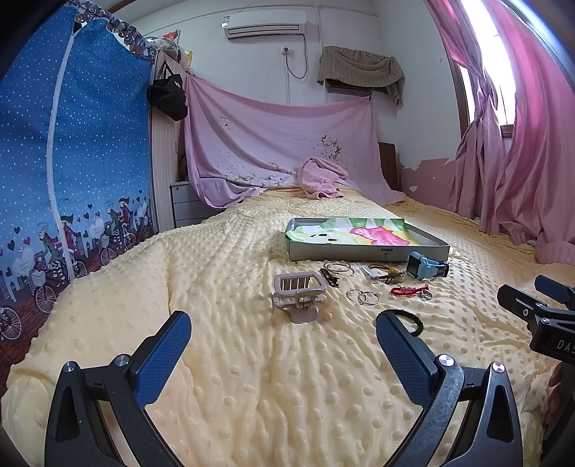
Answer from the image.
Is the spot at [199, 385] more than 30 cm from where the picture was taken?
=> no
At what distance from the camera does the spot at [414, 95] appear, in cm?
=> 128.3 cm
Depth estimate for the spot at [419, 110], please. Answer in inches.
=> 50.8 in
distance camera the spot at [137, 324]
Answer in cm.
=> 13.7 cm
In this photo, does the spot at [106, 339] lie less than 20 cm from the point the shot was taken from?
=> yes
